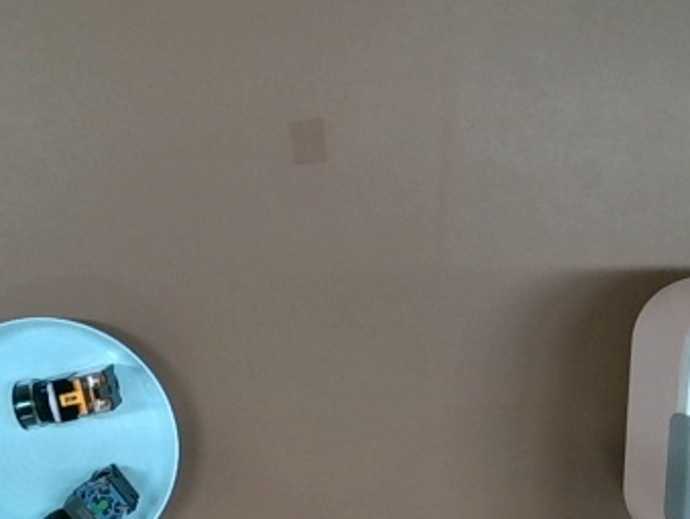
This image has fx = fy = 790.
Would you say pixel column 320, row 501 lies more than 100 centimeters from where the camera is?
A. Yes B. No
Answer: B
Is pixel column 650, row 465 less than 20 centimeters from the camera?
A. Yes B. No
Answer: B
what is distance of pixel column 359, row 235 to the camera
A. 55 centimeters B. 26 centimeters C. 38 centimeters
Answer: A
Straight-line distance, pixel column 359, row 235 to pixel column 265, row 324?
A. 33 centimeters B. 9 centimeters C. 63 centimeters D. 17 centimeters
Answer: B
Where along the depth axis is pixel column 265, row 324, counting from the camera?
A. 38 centimeters B. 82 centimeters C. 55 centimeters D. 120 centimeters
Answer: C
At what distance from the camera does pixel column 33, row 404 appear?
A. 24 centimeters B. 52 centimeters C. 113 centimeters D. 247 centimeters
Answer: B
If I'm looking through this camera, how far away is pixel column 96, row 344?
A. 54 centimeters B. 37 centimeters
Answer: A
